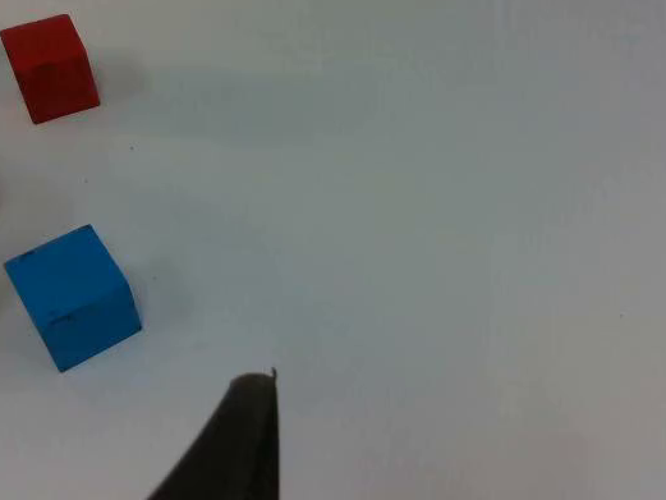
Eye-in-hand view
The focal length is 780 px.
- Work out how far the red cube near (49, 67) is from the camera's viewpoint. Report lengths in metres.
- About 0.523 m from the camera.
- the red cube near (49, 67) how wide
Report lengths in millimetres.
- Looks like 49 mm.
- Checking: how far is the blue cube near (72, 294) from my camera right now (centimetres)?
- Approximately 40.2 cm.
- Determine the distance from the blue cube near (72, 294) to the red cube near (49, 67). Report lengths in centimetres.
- I'd say 19.3 cm.
